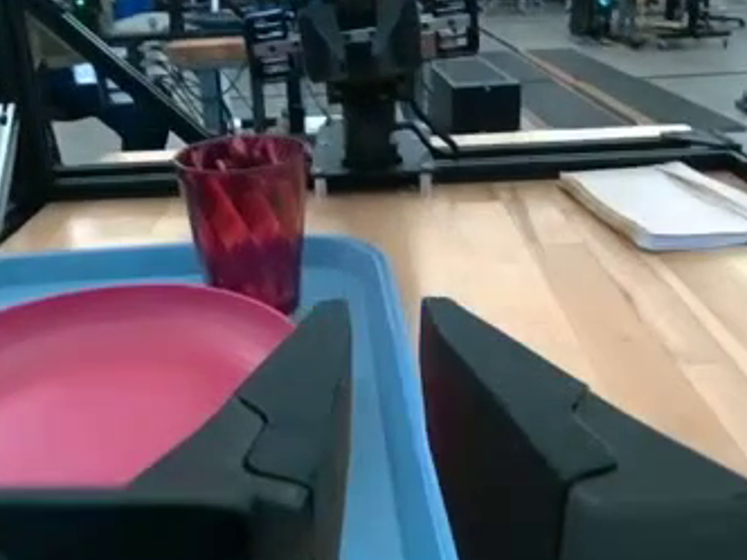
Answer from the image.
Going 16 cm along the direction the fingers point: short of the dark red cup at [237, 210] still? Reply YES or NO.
YES

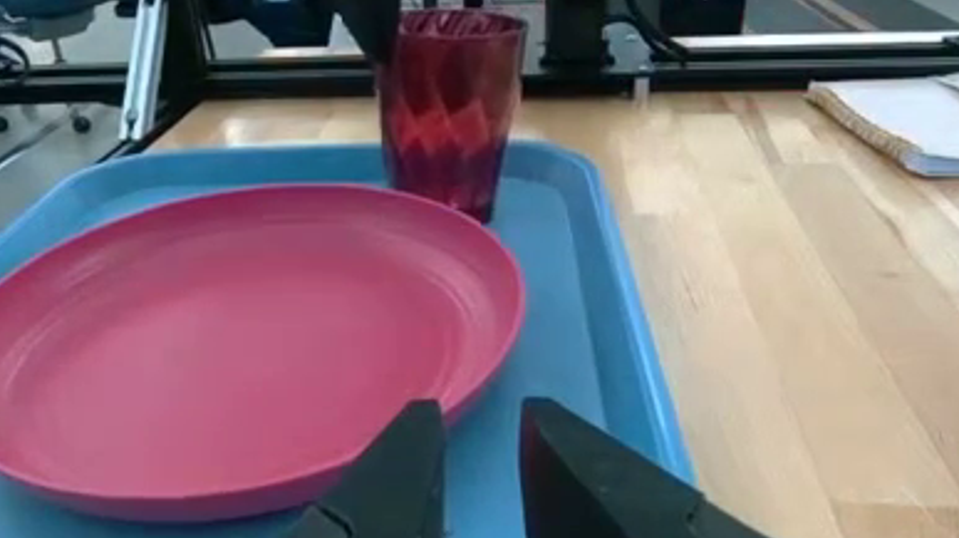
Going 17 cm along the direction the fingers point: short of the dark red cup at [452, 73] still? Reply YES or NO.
YES

